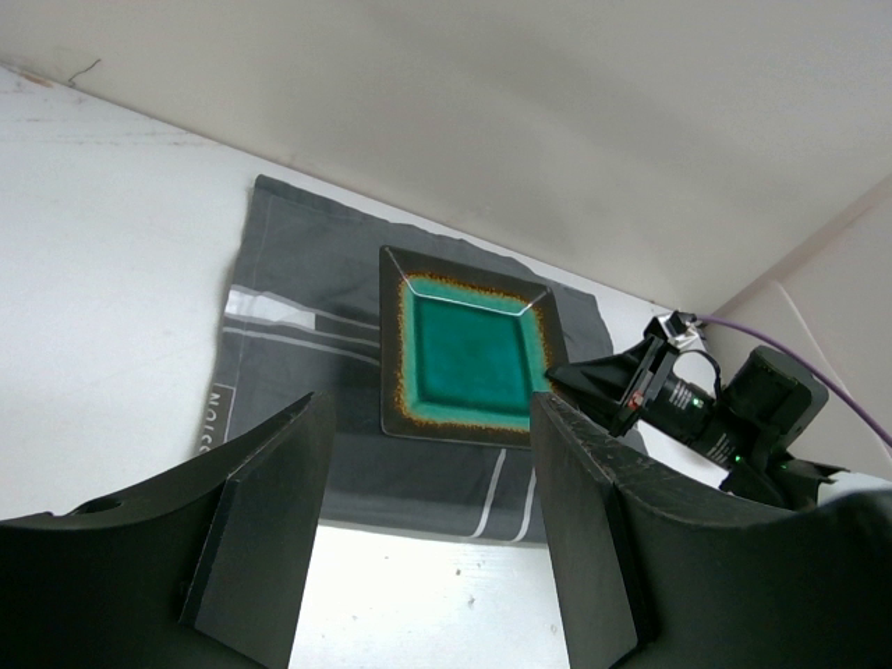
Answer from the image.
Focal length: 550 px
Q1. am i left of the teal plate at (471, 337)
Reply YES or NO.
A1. YES

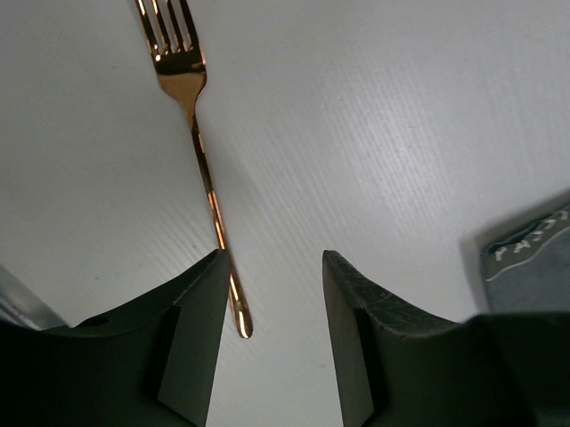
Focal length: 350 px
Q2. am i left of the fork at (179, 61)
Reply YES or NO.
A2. NO

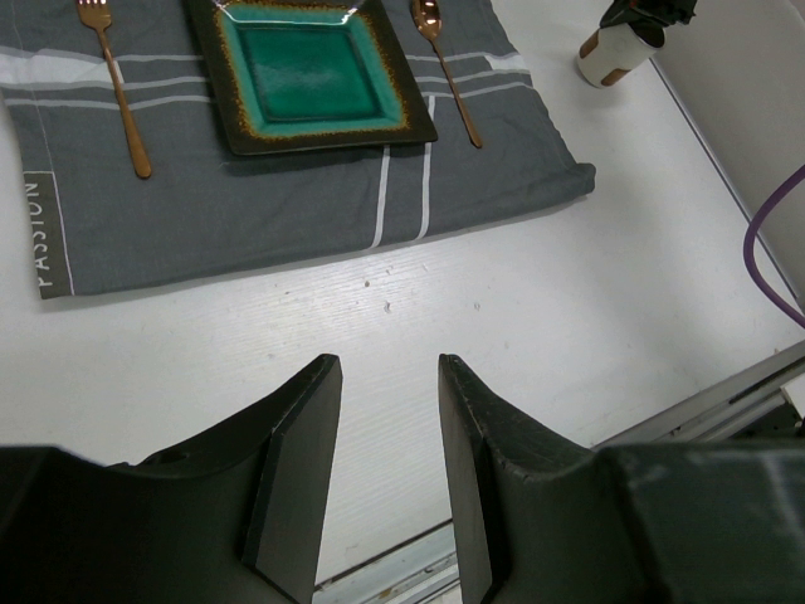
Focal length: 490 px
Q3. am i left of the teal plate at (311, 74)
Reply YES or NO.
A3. NO

